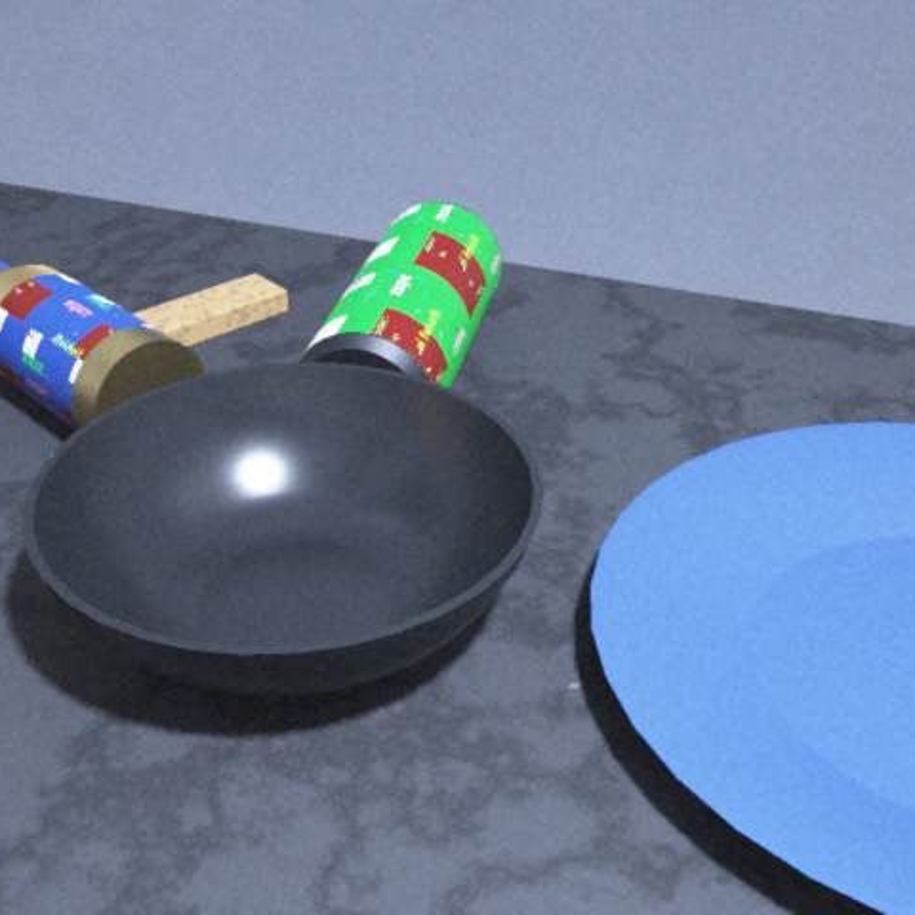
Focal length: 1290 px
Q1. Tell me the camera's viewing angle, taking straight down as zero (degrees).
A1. 58°

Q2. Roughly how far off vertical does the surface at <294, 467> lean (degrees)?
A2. 46°

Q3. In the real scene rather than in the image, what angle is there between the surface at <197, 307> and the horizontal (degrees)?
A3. 1°

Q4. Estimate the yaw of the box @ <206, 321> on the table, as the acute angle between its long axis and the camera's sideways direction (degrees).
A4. 42°

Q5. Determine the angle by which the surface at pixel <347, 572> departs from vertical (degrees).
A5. 90°

